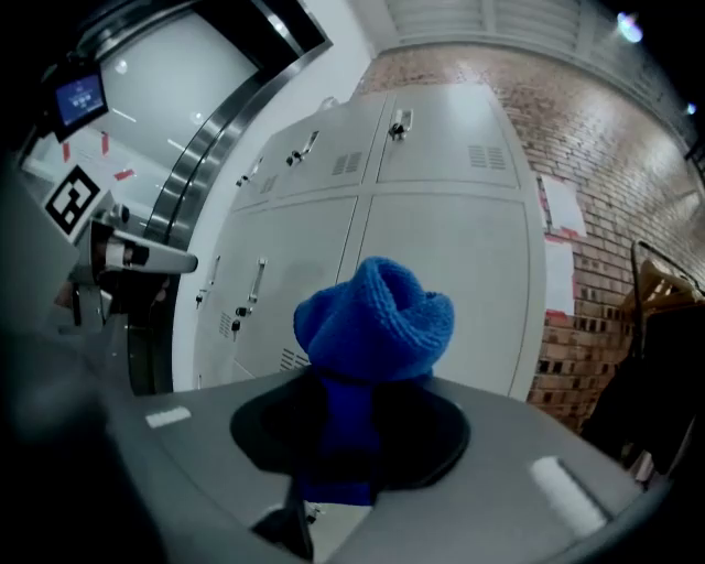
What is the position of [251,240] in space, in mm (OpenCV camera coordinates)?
(-290, -119, 426)

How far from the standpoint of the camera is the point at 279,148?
519 mm

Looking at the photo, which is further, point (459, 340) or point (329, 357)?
point (459, 340)

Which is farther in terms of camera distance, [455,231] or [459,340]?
[455,231]

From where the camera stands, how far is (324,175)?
1.176 ft

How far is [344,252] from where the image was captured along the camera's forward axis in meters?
0.29

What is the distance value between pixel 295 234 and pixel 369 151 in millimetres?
253

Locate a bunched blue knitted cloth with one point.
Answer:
(375, 321)

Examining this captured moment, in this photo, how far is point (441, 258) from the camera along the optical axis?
0.22 metres

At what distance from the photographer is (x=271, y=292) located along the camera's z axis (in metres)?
0.34

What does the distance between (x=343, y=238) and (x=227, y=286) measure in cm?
40.3

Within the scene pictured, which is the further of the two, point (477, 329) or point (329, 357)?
point (477, 329)

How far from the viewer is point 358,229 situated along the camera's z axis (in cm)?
28.6

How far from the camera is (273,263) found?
361 millimetres

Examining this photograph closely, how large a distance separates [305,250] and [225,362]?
0.41 meters

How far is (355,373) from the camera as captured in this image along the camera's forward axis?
0.06m

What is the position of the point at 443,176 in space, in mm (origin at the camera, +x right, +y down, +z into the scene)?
(156, -184, 241)
